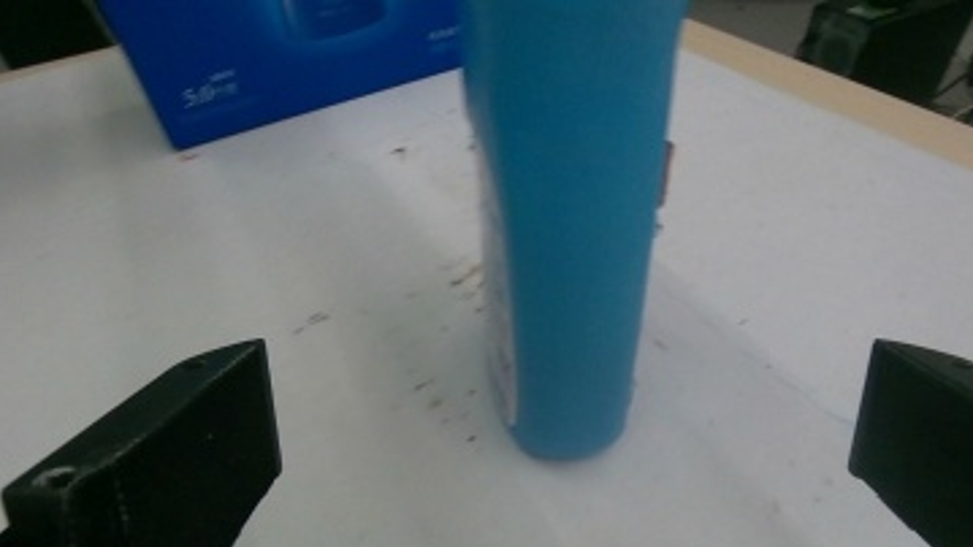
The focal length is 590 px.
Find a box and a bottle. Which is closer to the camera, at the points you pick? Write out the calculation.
Box: at (239, 60), depth ≈ 35.9 cm
Bottle: at (567, 60), depth ≈ 11.2 cm
Comparison: 11.2 < 35.9
Closer: bottle
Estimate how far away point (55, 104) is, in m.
0.430
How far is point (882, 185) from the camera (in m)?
0.312
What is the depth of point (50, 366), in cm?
24.9
